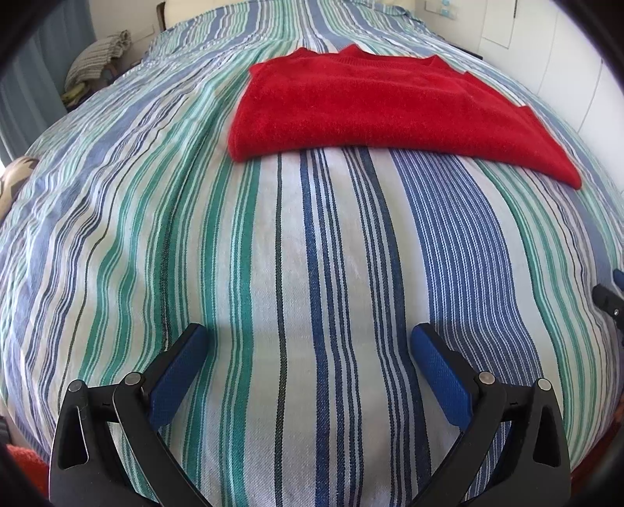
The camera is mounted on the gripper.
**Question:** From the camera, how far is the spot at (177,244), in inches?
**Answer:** 4.4

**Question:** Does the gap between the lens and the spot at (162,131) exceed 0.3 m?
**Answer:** nope

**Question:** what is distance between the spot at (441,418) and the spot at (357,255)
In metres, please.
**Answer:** 0.083

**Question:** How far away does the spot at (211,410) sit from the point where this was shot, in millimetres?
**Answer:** 78

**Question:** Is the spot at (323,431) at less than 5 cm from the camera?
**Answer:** nope

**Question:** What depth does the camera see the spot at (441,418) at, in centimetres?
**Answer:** 7.2

